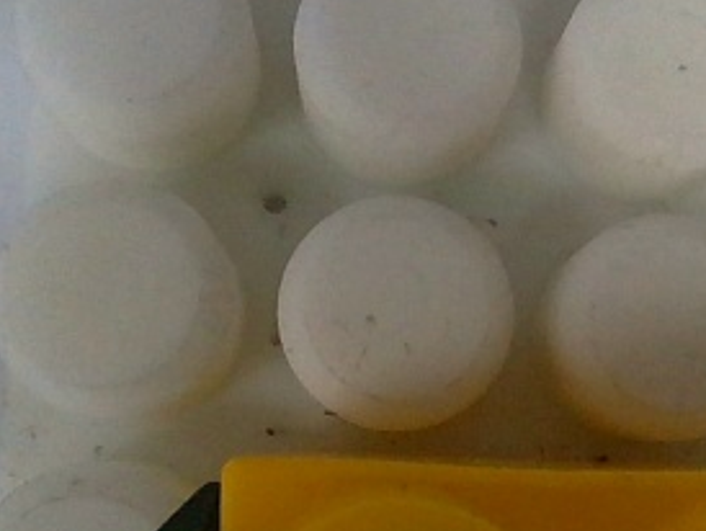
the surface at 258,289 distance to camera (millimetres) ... 129
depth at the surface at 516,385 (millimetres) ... 125
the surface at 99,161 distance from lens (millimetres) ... 134
